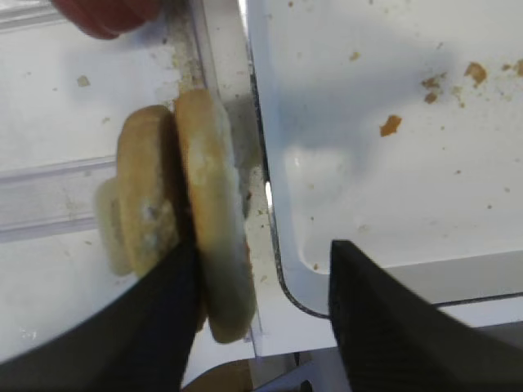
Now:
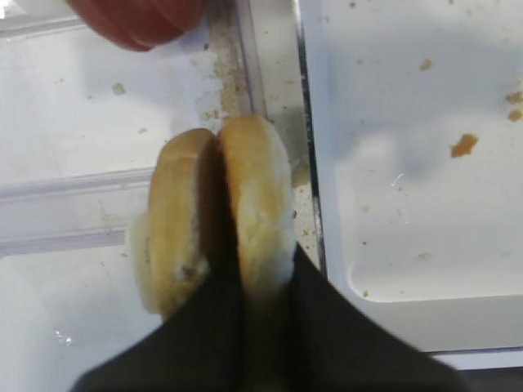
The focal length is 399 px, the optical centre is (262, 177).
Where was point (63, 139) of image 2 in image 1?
[29, 129]
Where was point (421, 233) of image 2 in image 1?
[361, 207]
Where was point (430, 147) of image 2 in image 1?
[363, 128]
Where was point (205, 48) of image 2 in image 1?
[164, 42]
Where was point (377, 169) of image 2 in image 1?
[319, 149]
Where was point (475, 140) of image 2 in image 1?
[399, 120]
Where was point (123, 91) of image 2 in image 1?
[88, 83]
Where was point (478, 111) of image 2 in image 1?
[400, 95]
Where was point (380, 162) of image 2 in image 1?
[322, 143]
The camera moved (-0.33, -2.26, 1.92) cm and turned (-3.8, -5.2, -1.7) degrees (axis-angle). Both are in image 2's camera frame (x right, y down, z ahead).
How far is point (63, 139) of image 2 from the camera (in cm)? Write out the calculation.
Same point in image 1: (29, 129)
Lens distortion: small
With the camera's turn undone = (29, 129) rotated by (3.8, 5.2, 1.7) degrees = (75, 99)
Disparity in y = 99 - 139 = -40 px
Pixels from centre = 99 - 177 = -78 px
Depth = (focal length × move down - pixels from centre × move ahead) / disparity = (399 × (-2.26) - (-78) × 1.92) / (-40) = (-901.74 - (-149.76)) / (-40) = -751.98 / (-40) = 18.8 cm
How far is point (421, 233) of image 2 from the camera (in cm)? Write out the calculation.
Same point in image 1: (361, 207)
Lens distortion: small
With the camera's turn undone = (361, 207) rotated by (3.8, 5.2, 1.7) degrees = (399, 184)
Disparity in y = 184 - 233 = -49 px
Pixels from centre = 184 - 177 = 7 px
Depth = (focal length × move down - pixels from centre × move ahead) / disparity = (399 × (-2.26) - 7 × 1.92) / (-49) = (-901.74 - 13.44) / (-49) = -915.18 / (-49) = 18.7 cm
